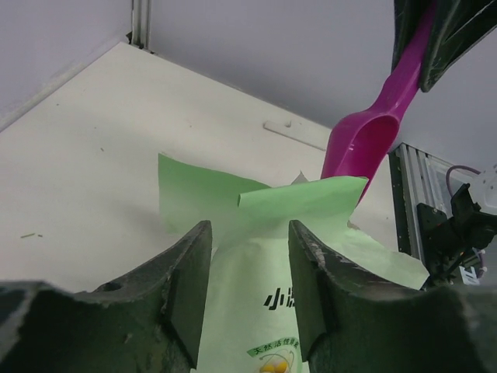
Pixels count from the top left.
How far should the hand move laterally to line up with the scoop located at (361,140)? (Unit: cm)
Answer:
Right by 10.2 cm.
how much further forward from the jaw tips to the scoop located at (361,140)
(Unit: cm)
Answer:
12.7 cm.
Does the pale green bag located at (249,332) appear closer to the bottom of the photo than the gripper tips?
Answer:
Yes.
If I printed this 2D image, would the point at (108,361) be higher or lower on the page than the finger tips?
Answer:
Lower.
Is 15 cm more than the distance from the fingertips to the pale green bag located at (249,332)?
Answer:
Yes.
